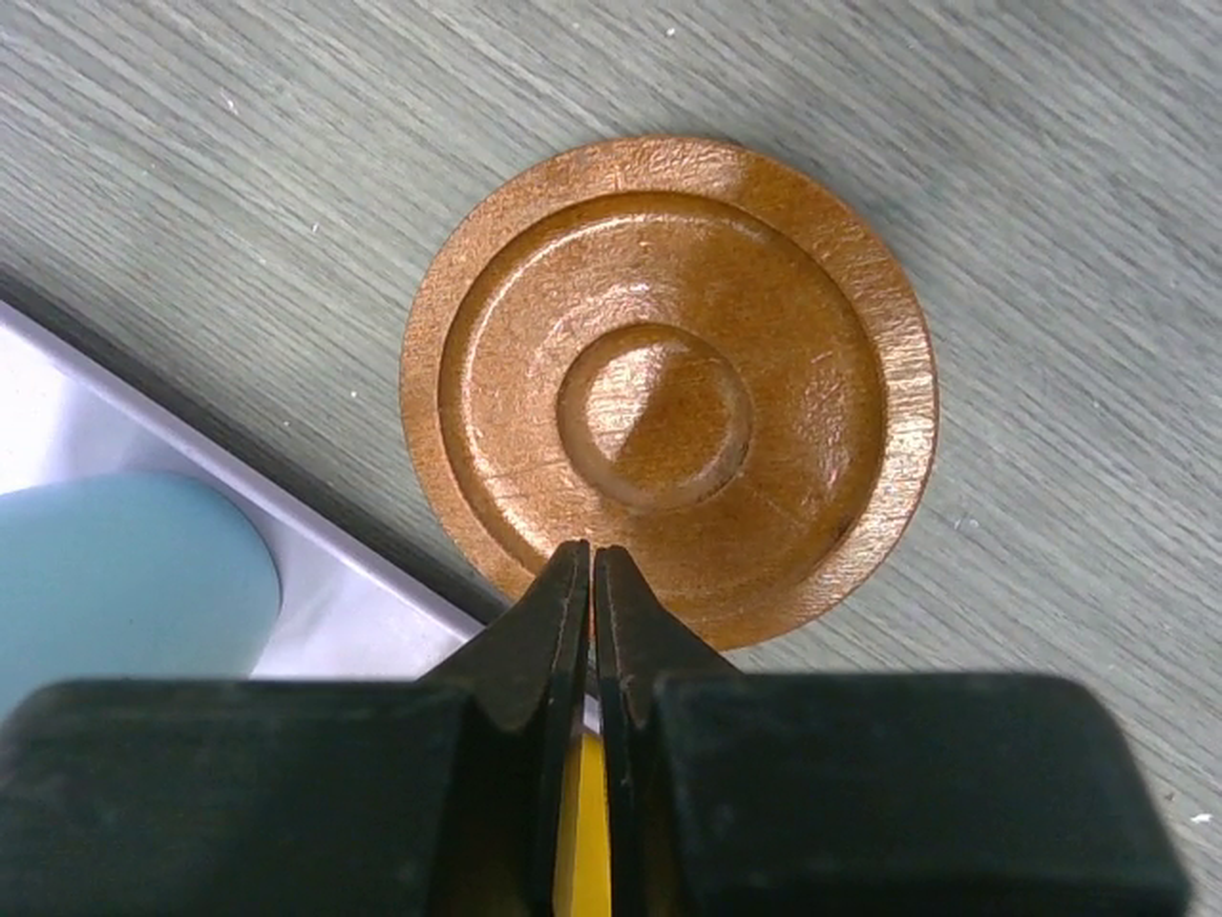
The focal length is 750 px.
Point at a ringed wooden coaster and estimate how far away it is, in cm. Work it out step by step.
Position in the image: (669, 358)
Edge pixels: (411, 319), (932, 447)
Size in the image = √((932 − 411)² + (447 − 319)²) = 536 px
Actual size ≈ 10.5 cm
Depth = focal length × actual size ÷ size in the image = 750 × 10.5 ÷ 536 = 14.7 cm
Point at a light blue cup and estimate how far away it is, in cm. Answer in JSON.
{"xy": [134, 574], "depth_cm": 15.5}
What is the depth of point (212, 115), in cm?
15.8
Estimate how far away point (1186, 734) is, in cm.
16.4
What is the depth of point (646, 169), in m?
0.13
